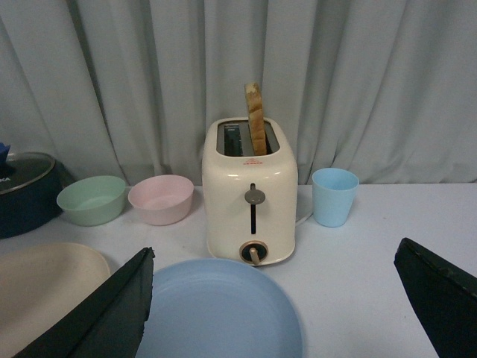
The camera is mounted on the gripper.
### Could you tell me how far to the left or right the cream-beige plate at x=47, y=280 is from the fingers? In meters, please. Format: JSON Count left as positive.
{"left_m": 0.281}

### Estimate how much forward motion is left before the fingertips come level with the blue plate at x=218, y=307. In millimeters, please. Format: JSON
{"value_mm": 169}

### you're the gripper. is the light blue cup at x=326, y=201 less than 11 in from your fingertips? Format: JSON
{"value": false}

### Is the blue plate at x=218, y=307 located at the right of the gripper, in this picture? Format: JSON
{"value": false}

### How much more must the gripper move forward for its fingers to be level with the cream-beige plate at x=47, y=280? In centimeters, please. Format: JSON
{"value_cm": 21.5}

